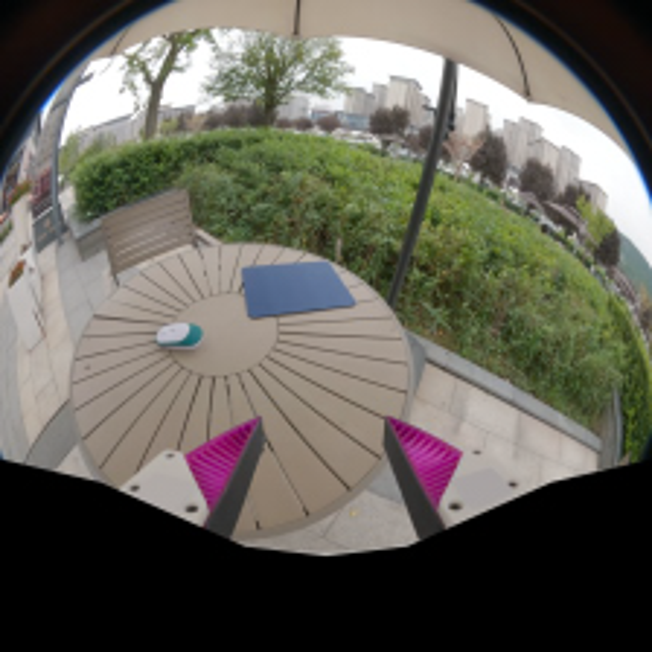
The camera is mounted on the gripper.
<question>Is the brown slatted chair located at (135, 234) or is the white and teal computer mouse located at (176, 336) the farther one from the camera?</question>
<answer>brown slatted chair</answer>
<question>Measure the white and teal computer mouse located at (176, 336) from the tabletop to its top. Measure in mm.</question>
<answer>28</answer>
